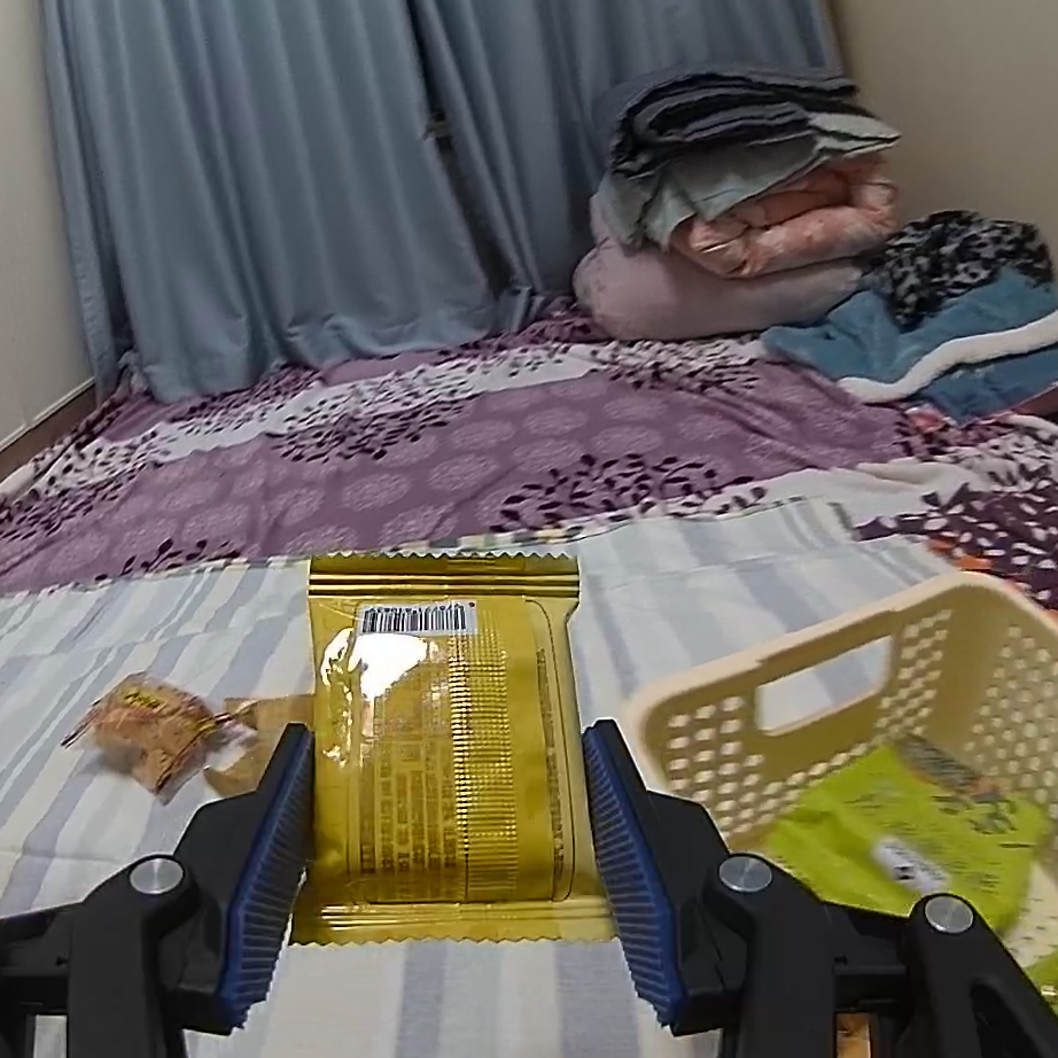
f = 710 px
Determine whether the orange snack bag at column 142, row 721 or the gold snack packet at column 441, row 733 is closer to the camera.

That's the gold snack packet.

Check whether the width of the gold snack packet at column 441, row 733 is under 3 inches. (Y/N)

Y

